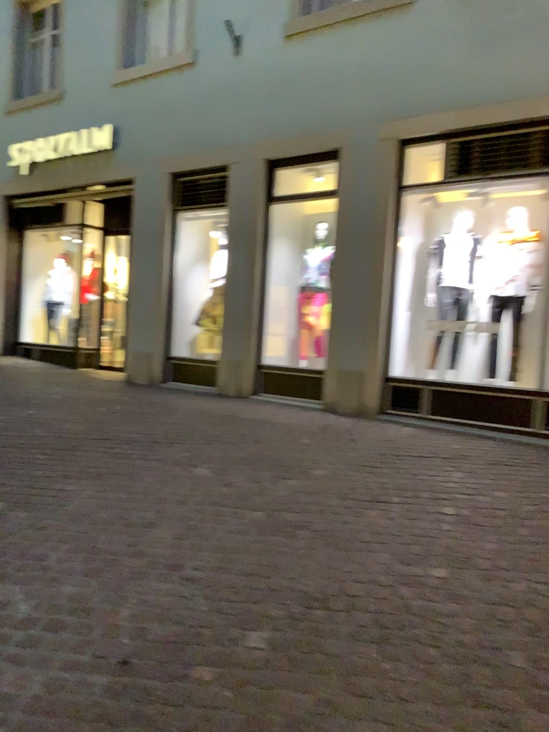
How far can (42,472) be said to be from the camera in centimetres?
385

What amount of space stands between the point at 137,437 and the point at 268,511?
5.66 feet

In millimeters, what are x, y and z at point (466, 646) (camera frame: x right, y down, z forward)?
(699, 1046, 2199)

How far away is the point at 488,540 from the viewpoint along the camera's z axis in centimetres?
307

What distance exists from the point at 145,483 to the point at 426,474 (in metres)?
1.83

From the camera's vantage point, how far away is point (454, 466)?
4254mm

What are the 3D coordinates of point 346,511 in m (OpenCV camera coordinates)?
(0.41, 0.86, 3.40)

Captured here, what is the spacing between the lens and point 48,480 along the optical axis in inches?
146

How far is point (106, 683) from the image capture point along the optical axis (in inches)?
76.7

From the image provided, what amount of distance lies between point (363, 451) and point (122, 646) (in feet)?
8.92

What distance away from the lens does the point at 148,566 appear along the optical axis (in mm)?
2725

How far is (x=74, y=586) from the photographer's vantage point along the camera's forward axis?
253 centimetres

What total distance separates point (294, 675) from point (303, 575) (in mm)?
685

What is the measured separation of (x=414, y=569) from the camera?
277 centimetres

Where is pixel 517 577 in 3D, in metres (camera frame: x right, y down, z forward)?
(1.09, 0.98, 2.71)

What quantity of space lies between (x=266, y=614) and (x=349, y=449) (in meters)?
2.37

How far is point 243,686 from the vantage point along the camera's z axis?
195 cm
